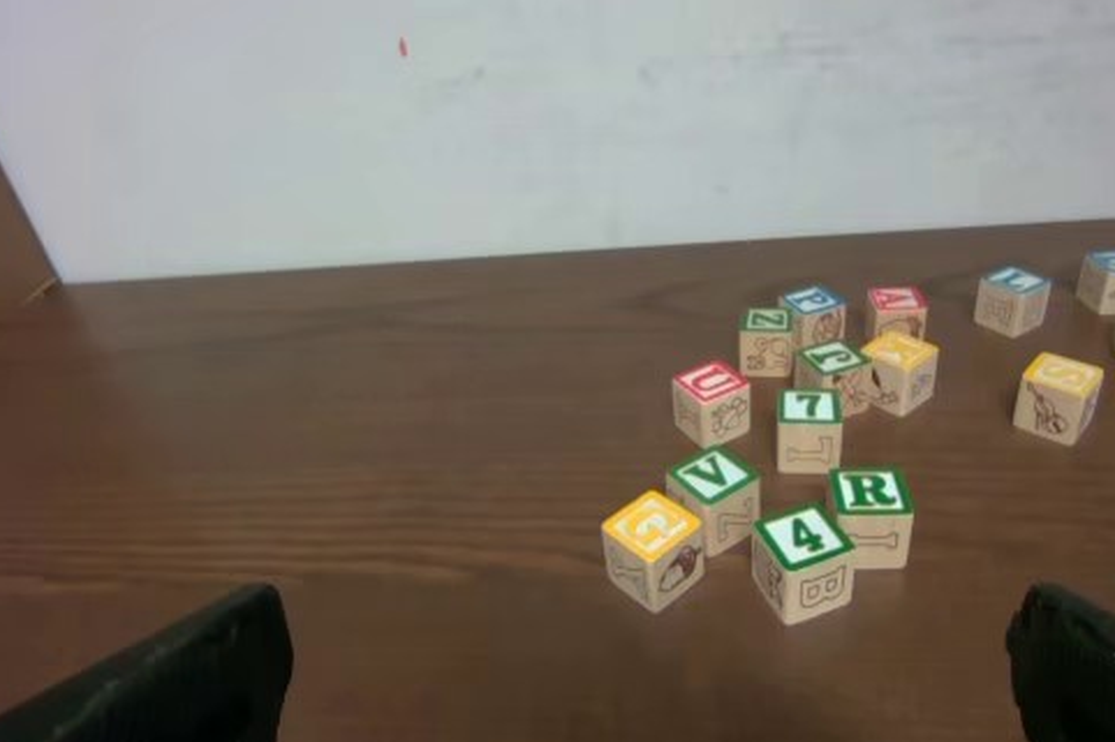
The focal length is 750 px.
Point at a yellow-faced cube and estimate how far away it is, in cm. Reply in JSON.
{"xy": [653, 532], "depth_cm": 29.6}
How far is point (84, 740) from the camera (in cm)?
6.4
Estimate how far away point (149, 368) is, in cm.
50.9
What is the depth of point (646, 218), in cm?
60.9
